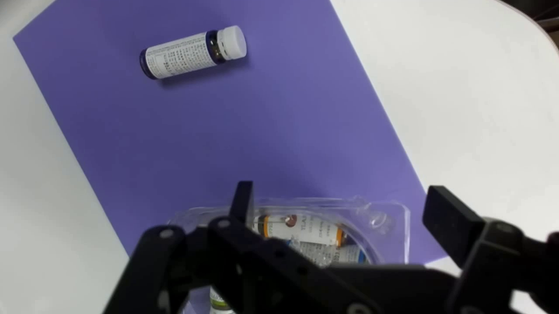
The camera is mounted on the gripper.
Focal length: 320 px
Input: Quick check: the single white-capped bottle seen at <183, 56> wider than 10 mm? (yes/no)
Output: Yes
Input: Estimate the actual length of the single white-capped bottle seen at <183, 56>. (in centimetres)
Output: 8.1 cm
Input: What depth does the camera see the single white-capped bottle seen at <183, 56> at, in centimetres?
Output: 23.3 cm
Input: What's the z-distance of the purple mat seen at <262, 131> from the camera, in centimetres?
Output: 25.3 cm
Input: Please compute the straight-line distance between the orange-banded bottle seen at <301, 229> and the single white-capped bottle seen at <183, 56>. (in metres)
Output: 0.152 m
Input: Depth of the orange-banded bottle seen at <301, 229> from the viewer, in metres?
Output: 0.231 m
